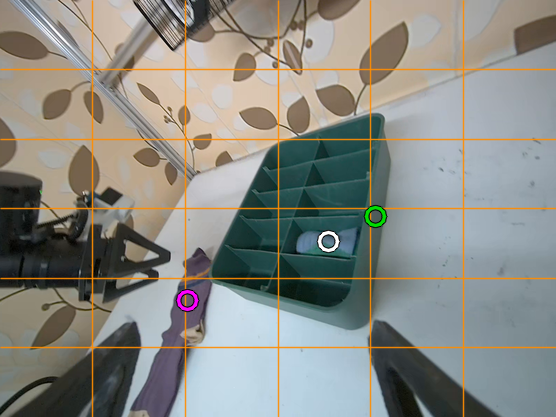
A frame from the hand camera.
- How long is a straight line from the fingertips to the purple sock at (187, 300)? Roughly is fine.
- 44 centimetres
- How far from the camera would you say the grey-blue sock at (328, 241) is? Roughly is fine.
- 31 centimetres
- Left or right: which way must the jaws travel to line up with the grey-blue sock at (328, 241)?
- right
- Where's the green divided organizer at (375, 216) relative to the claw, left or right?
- right
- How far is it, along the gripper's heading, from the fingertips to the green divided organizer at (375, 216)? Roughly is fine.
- 20 centimetres
